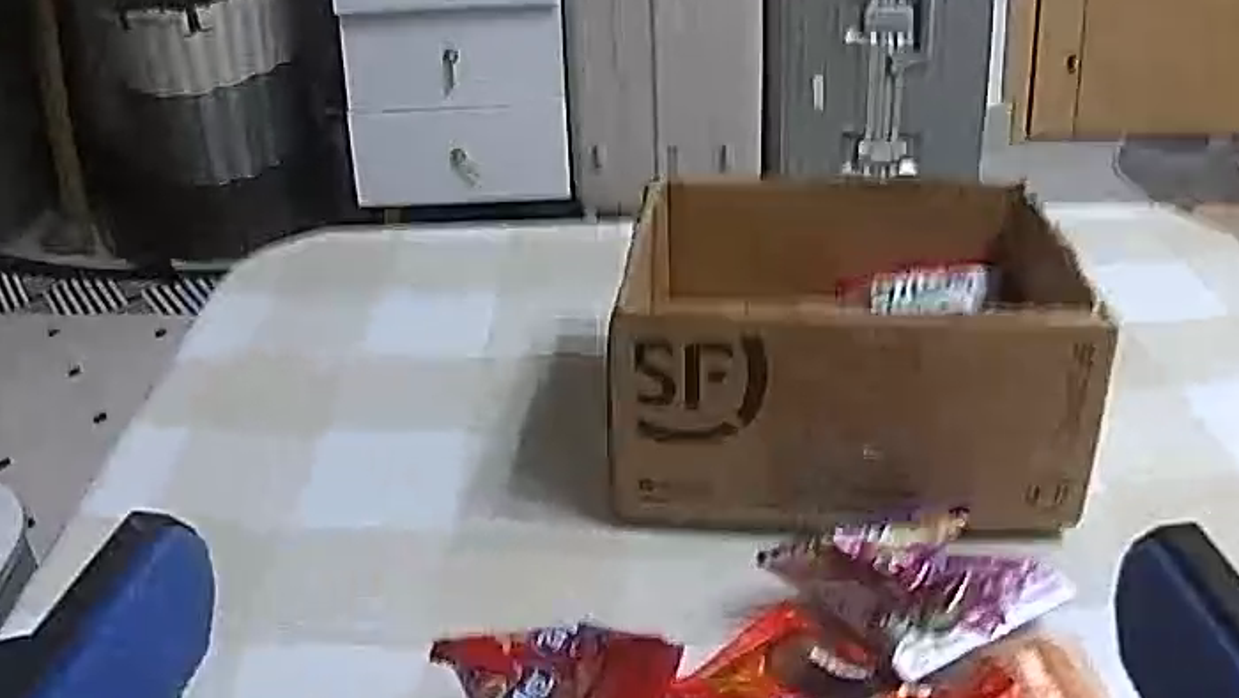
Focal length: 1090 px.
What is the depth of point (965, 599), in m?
0.429
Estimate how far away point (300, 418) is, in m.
0.636
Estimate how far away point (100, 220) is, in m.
2.142
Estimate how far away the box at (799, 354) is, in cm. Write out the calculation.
Real span ≈ 23.5 cm
Edge pixels: (607, 351), (1113, 359)
Span in pixels = √((1113 - 607)² + (359 - 351)²) = 506 px
Distance from the camera = focal length · real span / span in pixels = 1090 · 23.5 / 506 = 50.6 cm
